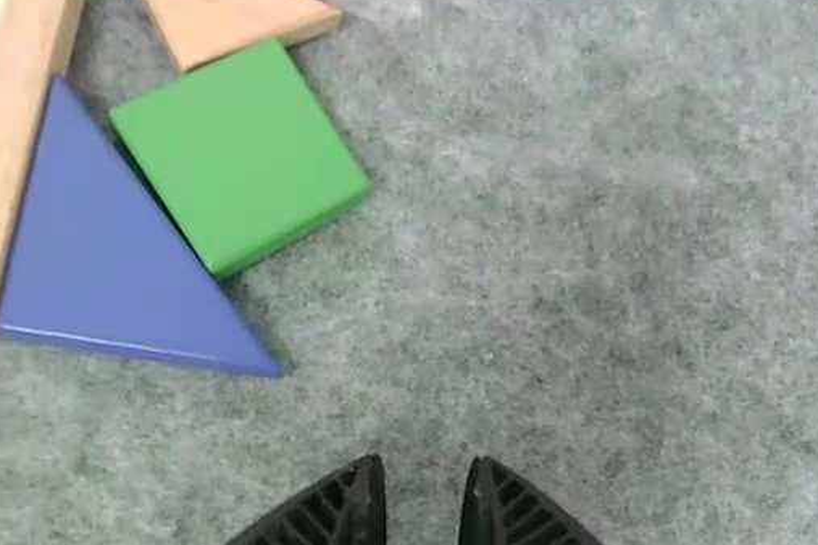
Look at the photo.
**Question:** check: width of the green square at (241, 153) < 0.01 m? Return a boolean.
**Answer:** False

